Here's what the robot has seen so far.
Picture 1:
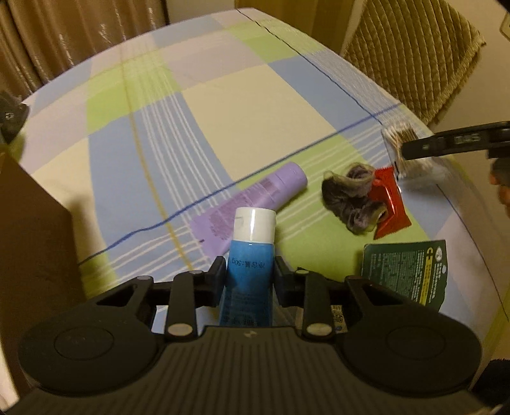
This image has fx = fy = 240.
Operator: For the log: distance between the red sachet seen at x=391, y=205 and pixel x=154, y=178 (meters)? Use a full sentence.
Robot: The Euclidean distance from the red sachet seen at x=391, y=205 to pixel x=154, y=178 measures 0.232m.
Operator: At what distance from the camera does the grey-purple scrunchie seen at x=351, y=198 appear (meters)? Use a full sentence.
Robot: From where the picture was taken, the grey-purple scrunchie seen at x=351, y=198 is about 0.193m away.
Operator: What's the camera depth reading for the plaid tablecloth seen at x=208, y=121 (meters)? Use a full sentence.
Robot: From the viewpoint of this photo, the plaid tablecloth seen at x=208, y=121 is 0.268m away.
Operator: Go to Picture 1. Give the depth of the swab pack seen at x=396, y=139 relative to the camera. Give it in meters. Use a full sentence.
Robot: The distance between the lens and the swab pack seen at x=396, y=139 is 0.244m.
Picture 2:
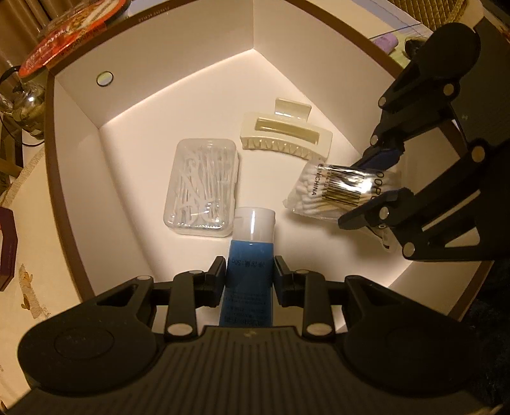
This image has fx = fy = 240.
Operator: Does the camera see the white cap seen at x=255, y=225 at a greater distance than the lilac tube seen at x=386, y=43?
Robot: No.
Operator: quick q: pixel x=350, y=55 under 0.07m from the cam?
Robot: No.
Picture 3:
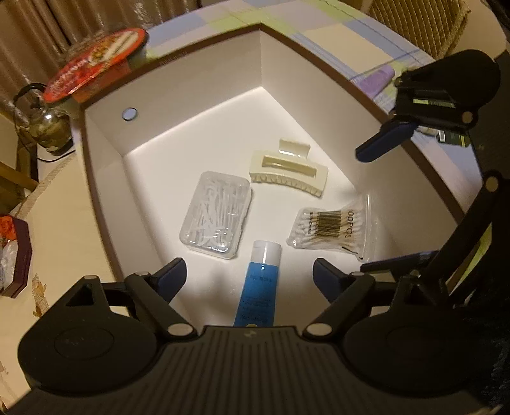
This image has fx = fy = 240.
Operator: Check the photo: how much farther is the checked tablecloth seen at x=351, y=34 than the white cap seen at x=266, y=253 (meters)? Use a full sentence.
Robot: Seen from the camera, the checked tablecloth seen at x=351, y=34 lies further off than the white cap seen at x=266, y=253 by about 0.190m.
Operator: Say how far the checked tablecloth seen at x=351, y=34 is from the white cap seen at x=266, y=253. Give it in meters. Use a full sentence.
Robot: distance from the checked tablecloth seen at x=351, y=34 to the white cap seen at x=266, y=253 is roughly 0.521m
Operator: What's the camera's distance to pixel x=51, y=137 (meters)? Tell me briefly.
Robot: Pixel x=51, y=137 is at a depth of 0.643m.
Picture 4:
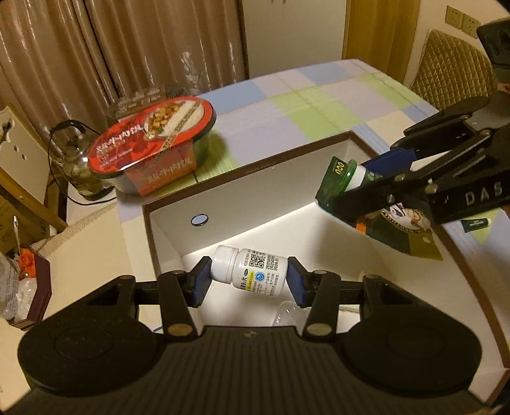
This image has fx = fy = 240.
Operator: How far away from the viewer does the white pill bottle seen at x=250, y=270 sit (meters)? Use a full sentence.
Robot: Along the camera's viewing axis, the white pill bottle seen at x=250, y=270 is 0.136m out.
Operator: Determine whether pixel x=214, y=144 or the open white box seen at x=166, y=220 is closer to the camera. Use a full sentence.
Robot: Between the open white box seen at x=166, y=220 and pixel x=214, y=144, the nearer to the camera turns out to be the open white box seen at x=166, y=220.
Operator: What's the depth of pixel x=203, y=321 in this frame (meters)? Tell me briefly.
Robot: From the lens, pixel x=203, y=321 is about 0.244m away.
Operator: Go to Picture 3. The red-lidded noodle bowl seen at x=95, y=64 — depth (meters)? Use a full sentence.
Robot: The camera depth at the red-lidded noodle bowl seen at x=95, y=64 is 0.264m.
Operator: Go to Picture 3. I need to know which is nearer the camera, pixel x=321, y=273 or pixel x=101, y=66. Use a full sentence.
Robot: In the depth comparison of pixel x=321, y=273 and pixel x=101, y=66, the closer one is pixel x=321, y=273.
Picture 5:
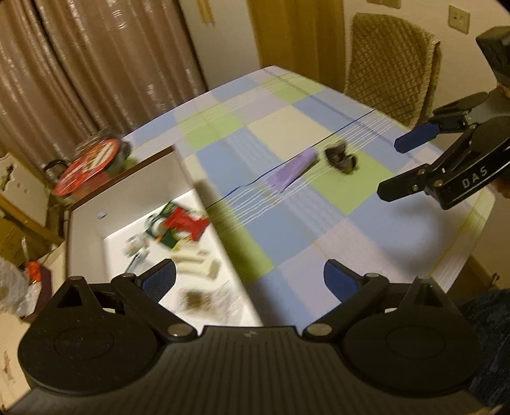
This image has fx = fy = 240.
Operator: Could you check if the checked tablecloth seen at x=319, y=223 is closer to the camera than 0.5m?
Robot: Yes.
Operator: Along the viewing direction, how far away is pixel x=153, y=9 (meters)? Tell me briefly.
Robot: From the viewpoint of this photo, pixel x=153, y=9 is 0.990m away.
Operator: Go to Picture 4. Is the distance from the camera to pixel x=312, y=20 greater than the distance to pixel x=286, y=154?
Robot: Yes.
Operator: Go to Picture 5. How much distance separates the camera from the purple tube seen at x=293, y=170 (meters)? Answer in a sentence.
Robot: The camera's distance to the purple tube seen at x=293, y=170 comes out to 0.433m.
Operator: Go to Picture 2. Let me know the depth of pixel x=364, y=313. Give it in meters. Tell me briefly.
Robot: The depth of pixel x=364, y=313 is 0.063m.
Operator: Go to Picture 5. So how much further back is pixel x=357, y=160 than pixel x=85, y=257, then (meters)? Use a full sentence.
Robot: Taking pixel x=85, y=257 as the reference, pixel x=357, y=160 is farther away by 0.096m.
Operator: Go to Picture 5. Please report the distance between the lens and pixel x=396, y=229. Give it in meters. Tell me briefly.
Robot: Along the camera's viewing axis, pixel x=396, y=229 is 0.332m out.
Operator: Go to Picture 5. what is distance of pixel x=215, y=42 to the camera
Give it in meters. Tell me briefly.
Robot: Pixel x=215, y=42 sits 1.019m from the camera.
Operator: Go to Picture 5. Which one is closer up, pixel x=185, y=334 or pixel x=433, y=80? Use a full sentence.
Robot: From the camera's viewpoint, the closer of pixel x=185, y=334 and pixel x=433, y=80 is pixel x=185, y=334.
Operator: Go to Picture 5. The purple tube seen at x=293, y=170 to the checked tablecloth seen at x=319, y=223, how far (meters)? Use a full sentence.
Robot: A string stretched from the purple tube seen at x=293, y=170 to the checked tablecloth seen at x=319, y=223 would measure 0.117m.
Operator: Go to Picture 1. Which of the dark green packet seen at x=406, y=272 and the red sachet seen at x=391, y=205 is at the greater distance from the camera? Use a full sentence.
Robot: As for the dark green packet seen at x=406, y=272 and the red sachet seen at x=391, y=205, the farther away is the red sachet.
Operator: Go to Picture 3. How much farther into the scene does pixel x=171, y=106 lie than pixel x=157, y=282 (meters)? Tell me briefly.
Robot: Pixel x=171, y=106 is farther from the camera than pixel x=157, y=282 by 0.177m.
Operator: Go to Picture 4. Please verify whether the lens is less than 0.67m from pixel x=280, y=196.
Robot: Yes.
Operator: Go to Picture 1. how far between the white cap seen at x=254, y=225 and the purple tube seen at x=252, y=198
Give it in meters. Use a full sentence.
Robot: Measured point to point, the white cap seen at x=254, y=225 and the purple tube seen at x=252, y=198 are 0.066m apart.
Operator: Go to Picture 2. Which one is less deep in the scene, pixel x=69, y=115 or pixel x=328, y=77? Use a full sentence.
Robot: For pixel x=69, y=115 versus pixel x=328, y=77, closer to the camera is pixel x=69, y=115.
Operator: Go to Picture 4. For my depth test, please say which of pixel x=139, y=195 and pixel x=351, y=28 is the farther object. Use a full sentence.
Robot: Checking pixel x=139, y=195 against pixel x=351, y=28, the farther from the camera turns out to be pixel x=351, y=28.
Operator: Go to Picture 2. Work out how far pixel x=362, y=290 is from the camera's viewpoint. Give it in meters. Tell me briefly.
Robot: In camera coordinates, pixel x=362, y=290 has a depth of 0.078m.
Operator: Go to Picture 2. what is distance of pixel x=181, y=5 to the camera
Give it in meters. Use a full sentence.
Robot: Relative to the camera, pixel x=181, y=5 sits at a depth of 0.172m.
